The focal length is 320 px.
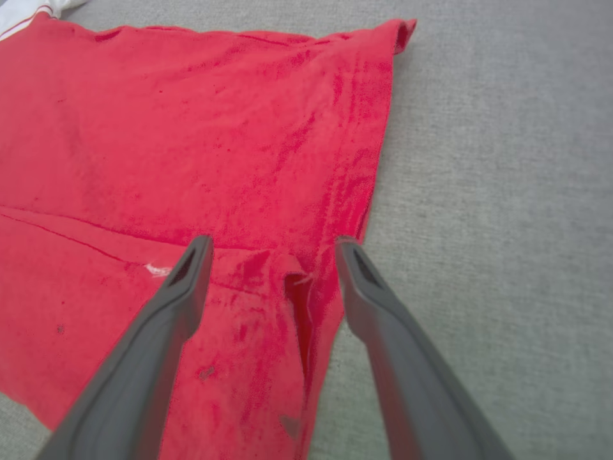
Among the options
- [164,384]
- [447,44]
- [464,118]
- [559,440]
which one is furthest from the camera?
[447,44]

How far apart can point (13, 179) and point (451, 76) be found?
264mm

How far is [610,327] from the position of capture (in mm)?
125

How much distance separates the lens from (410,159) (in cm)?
15.6

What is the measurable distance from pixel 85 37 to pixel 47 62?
0.036m

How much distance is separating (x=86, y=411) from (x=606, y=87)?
0.246m

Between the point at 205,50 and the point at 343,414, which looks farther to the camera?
the point at 205,50

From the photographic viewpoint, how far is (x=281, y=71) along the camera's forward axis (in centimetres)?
18.0

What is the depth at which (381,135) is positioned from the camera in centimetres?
14.6

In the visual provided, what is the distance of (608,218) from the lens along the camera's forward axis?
0.461ft

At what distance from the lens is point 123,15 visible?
0.236m

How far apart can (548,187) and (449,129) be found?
49 mm

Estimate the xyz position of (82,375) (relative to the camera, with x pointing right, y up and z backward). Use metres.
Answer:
(-0.099, -0.065, -0.127)

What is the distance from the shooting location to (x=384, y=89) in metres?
0.151

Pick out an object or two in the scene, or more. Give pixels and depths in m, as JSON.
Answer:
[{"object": "hem", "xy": [373, 159], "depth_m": 0.144}]

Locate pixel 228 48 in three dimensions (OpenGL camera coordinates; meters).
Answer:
(-0.049, 0.115, -0.191)

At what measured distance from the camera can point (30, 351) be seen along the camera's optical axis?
0.435ft

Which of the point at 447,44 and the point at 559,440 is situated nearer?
the point at 559,440
